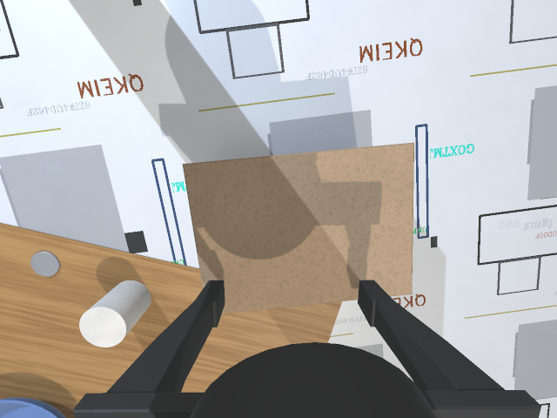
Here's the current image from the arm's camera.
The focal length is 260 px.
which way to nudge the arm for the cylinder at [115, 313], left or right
left
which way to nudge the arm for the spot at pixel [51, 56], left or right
left
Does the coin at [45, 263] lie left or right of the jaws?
left
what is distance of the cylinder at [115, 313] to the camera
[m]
0.213 metres
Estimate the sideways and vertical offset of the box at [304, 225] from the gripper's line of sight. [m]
0.007 metres to the right and 0.039 metres up
